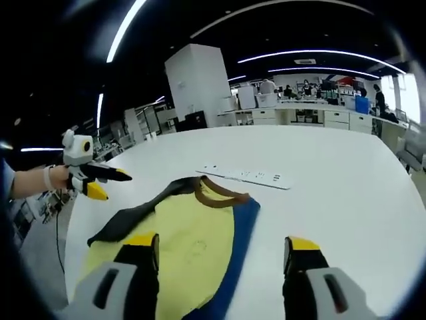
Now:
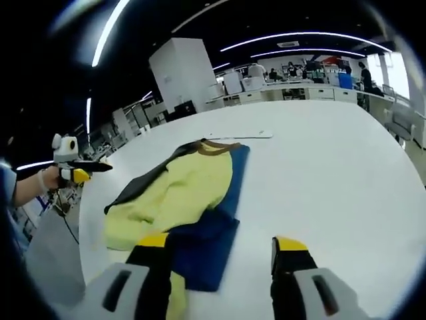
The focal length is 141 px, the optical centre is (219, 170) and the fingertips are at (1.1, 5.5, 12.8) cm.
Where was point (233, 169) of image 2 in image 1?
[235, 237]
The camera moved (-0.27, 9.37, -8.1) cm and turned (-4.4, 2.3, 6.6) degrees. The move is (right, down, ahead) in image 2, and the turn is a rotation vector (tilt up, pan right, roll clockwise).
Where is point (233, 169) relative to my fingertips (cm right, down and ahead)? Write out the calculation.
In image 1: (235, 237)
Lens distortion: too large to triangulate
Depth ≈ 28.0 cm
Right of the camera = (x − centre x) × depth / focal length = (233 − 219) × 28.0 / 141 = 2.8 cm
Down from the camera = (y − centre y) × depth / focal length = (169 − 170) × 28.0 / 141 = -0.2 cm
From the fingertips = (right, down, depth) − fingertips = (2.8, -0.2, 28.0) − (1.1, 5.5, 12.8) = (1.7, -5.7, 15.2) cm
Would closing now pinch that exact spot? no
